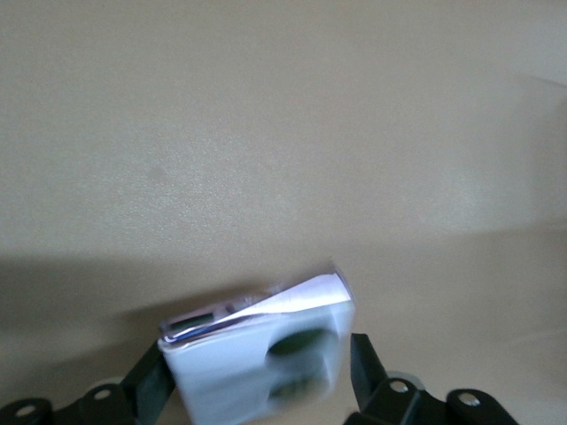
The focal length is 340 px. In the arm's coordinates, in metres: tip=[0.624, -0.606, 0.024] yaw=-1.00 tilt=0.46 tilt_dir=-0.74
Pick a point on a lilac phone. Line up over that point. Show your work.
Lilac phone: pixel (257, 354)
Going straight down, the gripper lands at: (264, 346)
Gap right in the picture: about -0.010 m
Gap up in the picture: about 0.004 m
Picture right, in the arm's axes = (cos(yaw), sin(yaw)) = (cos(-1.00), sin(-1.00)) = (0.540, -0.841)
Picture up, in the arm's axes = (-sin(yaw), cos(yaw)) = (0.841, 0.540)
Move = gap right * picture right + gap up * picture up = -0.010 * (0.540, -0.841) + 0.004 * (0.841, 0.540) = (-0.002, 0.011) m
Goal = tip + move = (0.624, -0.606) + (-0.002, 0.011) = (0.622, -0.595) m
Distance to move = sqrt((-0.002)^2 + 0.011^2) = 0.011 m
Lined up before the move (within 0.02 m)? 0.011 < 0.02, so yes
